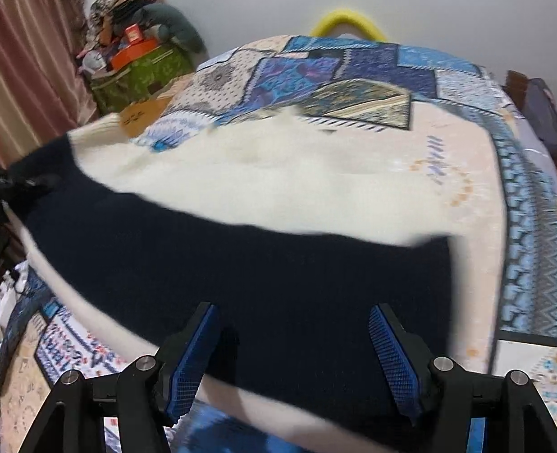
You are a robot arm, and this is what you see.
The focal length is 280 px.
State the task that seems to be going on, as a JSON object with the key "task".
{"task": "handling or folding a black and cream piece of fabric on a bed"}
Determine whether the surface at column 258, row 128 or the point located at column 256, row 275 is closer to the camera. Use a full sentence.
Looking at the surface at column 258, row 128 and the point located at column 256, row 275, what sits nearer the lens is the point located at column 256, row 275.
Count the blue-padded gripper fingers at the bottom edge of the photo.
Two
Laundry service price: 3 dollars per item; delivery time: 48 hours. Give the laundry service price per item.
3 dollars
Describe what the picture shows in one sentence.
A black and cream piece of fabric is stretched out over a bed with a blue and white patchwork-style cover, with black and blue gripper fingers in the foreground.
